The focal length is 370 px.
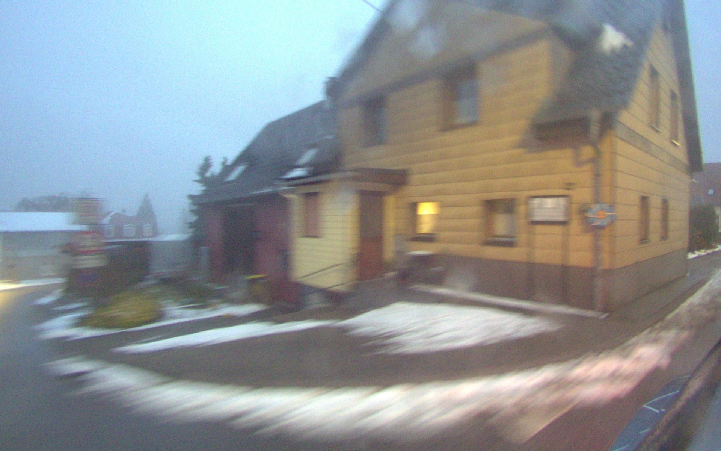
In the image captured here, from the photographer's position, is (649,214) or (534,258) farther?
(649,214)

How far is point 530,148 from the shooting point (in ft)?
22.8

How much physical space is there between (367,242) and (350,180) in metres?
1.52

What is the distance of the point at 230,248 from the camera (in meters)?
17.6

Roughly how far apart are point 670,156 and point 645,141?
7.74 feet

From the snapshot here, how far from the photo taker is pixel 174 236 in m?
19.3

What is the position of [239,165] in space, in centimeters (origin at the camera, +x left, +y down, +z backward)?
(581, -266, -1871)

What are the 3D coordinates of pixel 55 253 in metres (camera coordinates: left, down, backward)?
(7.43, 0.77, -9.22)

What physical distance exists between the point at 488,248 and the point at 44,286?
33.7ft

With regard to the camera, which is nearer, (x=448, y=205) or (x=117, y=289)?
(x=448, y=205)

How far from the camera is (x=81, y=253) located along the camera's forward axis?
9443 millimetres

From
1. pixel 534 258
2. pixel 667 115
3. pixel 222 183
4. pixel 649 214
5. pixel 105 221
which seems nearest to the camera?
pixel 534 258

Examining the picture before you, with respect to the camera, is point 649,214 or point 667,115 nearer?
point 649,214

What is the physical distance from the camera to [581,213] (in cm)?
634

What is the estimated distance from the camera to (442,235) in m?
8.44

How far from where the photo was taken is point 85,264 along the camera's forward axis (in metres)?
9.47

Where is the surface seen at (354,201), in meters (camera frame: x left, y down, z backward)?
(0.03, -0.45, -8.71)

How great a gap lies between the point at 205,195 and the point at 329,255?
11.5 metres

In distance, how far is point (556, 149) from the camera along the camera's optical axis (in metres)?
6.63

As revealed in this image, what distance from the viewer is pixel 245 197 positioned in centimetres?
1472

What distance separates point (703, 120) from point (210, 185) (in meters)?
19.6

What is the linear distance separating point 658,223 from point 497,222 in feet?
11.5

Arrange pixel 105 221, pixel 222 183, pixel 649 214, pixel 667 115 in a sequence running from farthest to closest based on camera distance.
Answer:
pixel 222 183 → pixel 105 221 → pixel 667 115 → pixel 649 214
